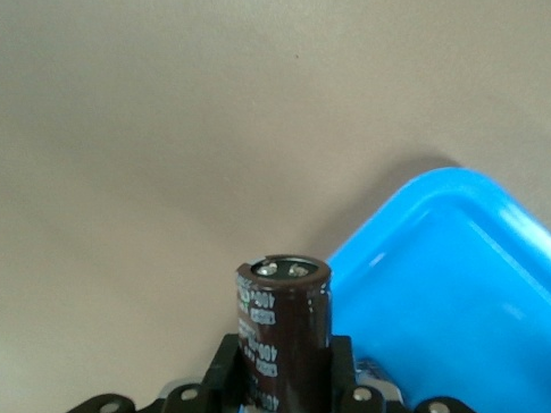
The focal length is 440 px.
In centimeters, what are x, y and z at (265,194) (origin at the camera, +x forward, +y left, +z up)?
(29.1, 0.6, 0.8)

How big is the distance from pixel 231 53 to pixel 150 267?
0.519 ft

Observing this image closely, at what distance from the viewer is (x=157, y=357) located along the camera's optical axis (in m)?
0.333

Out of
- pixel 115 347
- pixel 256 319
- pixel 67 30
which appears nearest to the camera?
pixel 256 319

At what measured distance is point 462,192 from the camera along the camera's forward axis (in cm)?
22.5

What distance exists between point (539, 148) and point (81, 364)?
35.9cm

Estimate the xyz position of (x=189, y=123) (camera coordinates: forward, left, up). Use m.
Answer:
(0.297, 0.056, 0.055)

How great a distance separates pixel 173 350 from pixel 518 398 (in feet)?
0.777

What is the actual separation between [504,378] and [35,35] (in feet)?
1.270

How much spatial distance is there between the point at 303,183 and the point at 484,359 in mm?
159

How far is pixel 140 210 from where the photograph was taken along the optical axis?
0.318m

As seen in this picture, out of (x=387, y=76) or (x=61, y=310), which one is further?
(x=61, y=310)

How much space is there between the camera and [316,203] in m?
0.282

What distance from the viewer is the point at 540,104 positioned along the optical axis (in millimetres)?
238

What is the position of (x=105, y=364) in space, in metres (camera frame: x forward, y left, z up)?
(0.348, 0.130, -0.122)

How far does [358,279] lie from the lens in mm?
278

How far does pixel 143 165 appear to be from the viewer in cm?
31.1

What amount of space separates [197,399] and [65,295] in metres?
0.269

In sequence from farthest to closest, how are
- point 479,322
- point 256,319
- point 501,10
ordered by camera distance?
point 479,322 → point 501,10 → point 256,319

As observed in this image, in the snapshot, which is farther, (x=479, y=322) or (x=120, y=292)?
(x=120, y=292)

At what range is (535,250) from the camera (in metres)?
0.218

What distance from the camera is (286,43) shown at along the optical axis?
10.71 inches

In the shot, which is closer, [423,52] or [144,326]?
[423,52]
